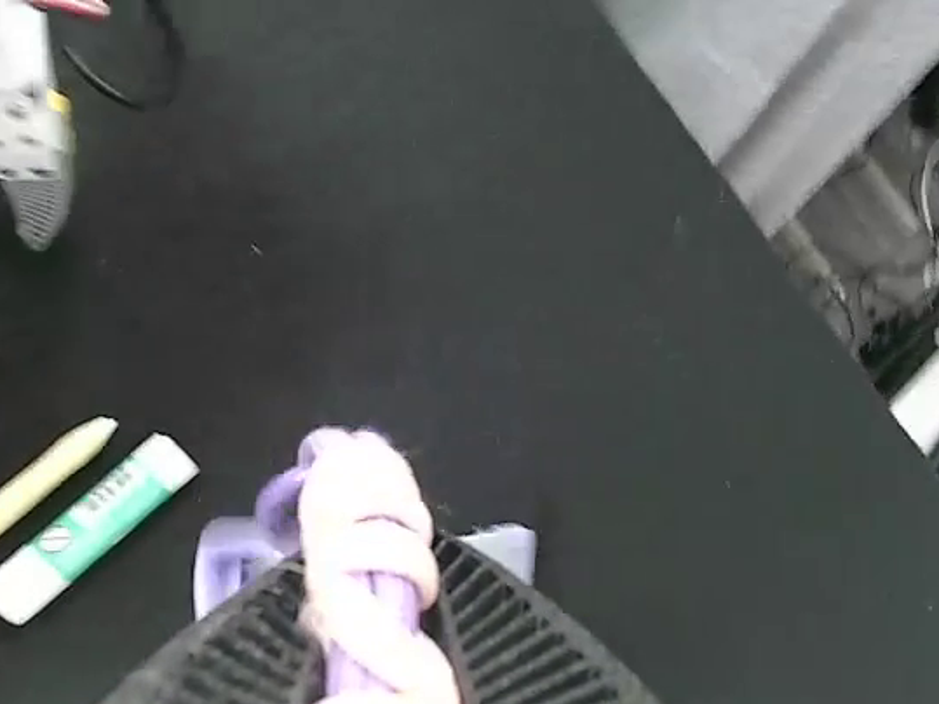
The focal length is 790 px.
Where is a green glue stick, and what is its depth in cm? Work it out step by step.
Pixel: (159, 469)
Edges: (70, 509), (106, 552)
Size in the image = √((106 - 70)² + (552 - 509)²) = 56 px
Physical size ≈ 2.0 cm
Distance = focal length · physical size / size in the image = 790 · 2.0 / 56 = 28.2 cm
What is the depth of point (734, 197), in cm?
41.4
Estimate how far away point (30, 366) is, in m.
0.302
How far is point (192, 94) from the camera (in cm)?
33.8
